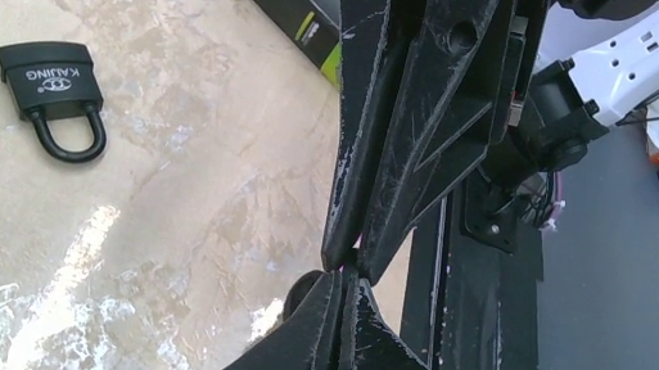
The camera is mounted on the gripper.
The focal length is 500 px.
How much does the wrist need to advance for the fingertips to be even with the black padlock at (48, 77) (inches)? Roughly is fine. 8 inches ahead.
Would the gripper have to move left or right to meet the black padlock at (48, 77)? Confirmed: left.
